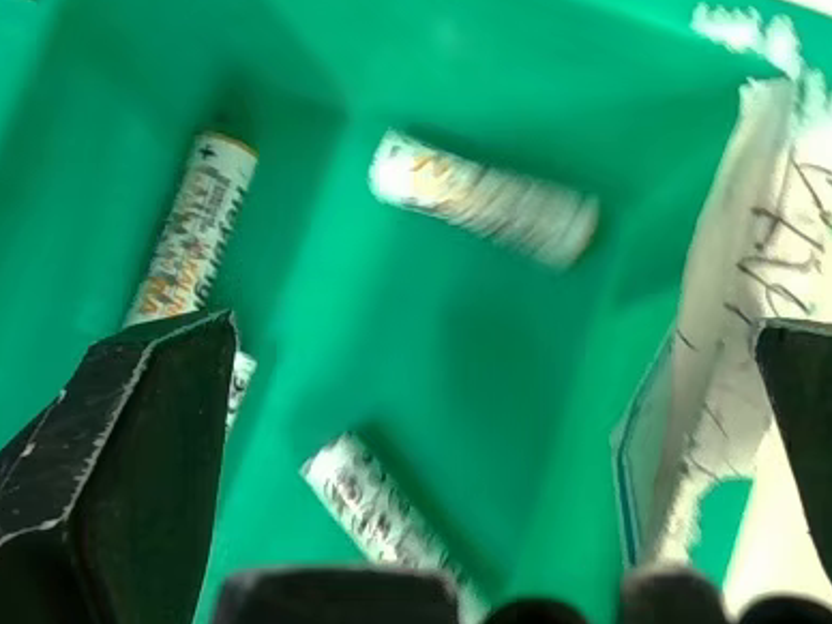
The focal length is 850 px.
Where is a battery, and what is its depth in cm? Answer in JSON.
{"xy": [541, 219], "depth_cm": 19.8}
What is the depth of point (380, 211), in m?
0.202
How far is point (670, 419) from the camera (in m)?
0.117
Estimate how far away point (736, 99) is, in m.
0.134
